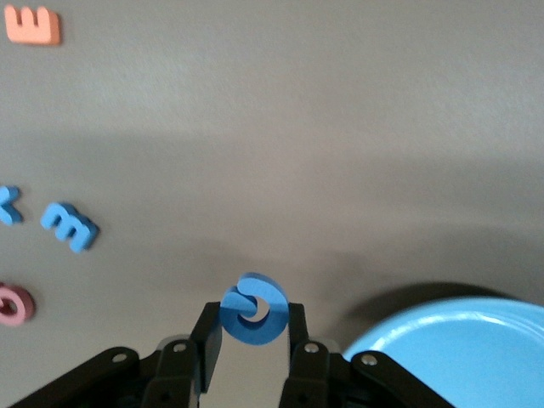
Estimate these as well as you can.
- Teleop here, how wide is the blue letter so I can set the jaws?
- 3.3 cm.
